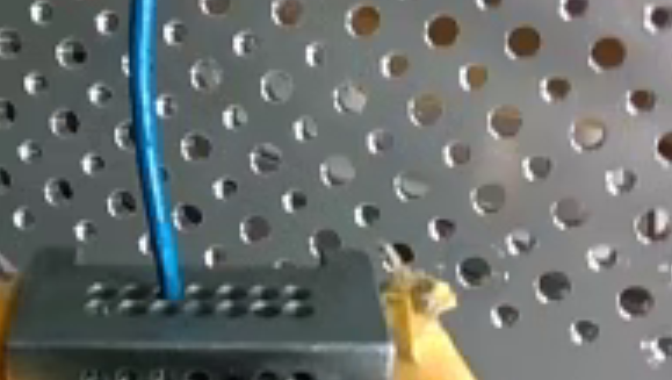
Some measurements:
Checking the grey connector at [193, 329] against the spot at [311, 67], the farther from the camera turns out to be the spot at [311, 67].
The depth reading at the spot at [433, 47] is 29.9 centimetres.
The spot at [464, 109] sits 29.9 centimetres from the camera.
